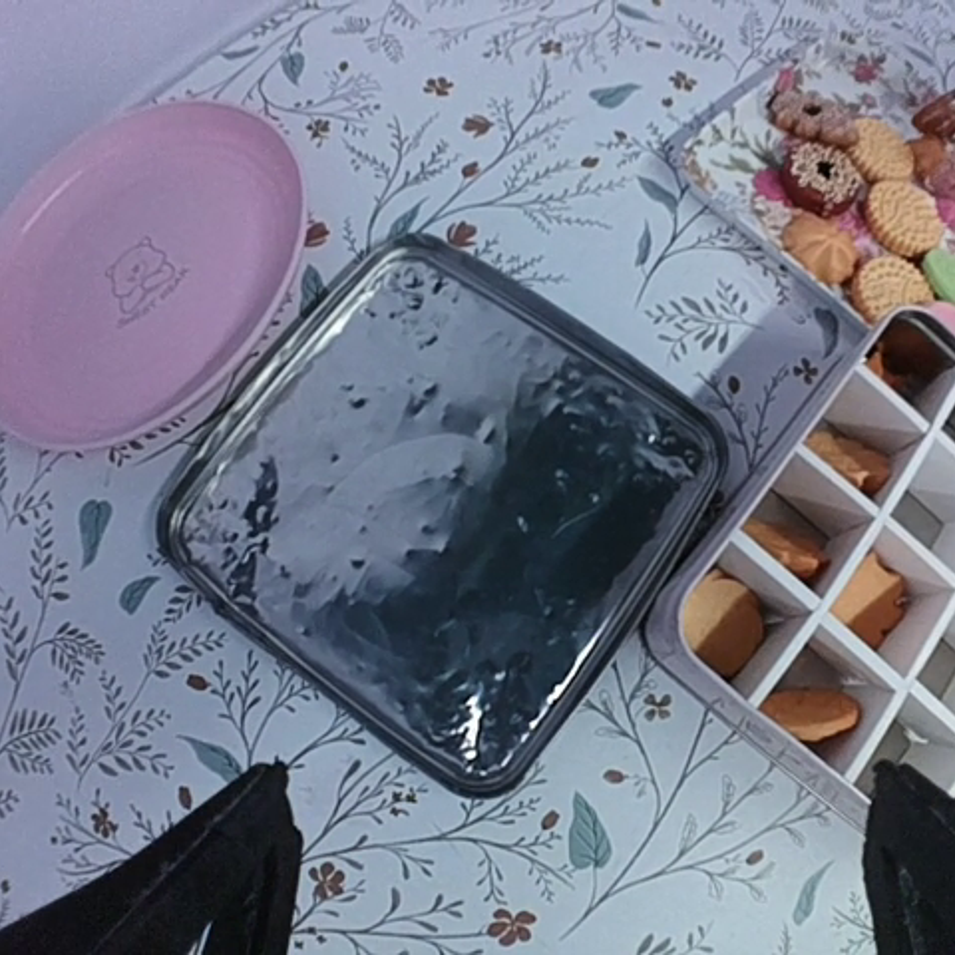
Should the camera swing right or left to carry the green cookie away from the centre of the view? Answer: left
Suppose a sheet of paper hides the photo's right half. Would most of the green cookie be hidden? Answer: yes
